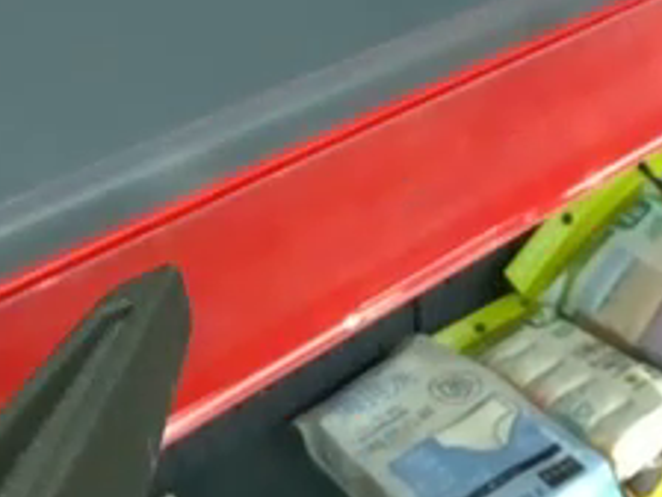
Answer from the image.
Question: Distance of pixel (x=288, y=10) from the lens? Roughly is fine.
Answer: Approximately 24 centimetres.

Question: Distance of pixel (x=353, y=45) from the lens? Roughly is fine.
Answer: Approximately 22 centimetres.

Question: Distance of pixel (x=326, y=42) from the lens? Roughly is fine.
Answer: Approximately 22 centimetres.

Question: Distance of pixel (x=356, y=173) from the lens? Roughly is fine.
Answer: Approximately 21 centimetres.

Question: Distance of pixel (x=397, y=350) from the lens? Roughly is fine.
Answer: Approximately 73 centimetres.

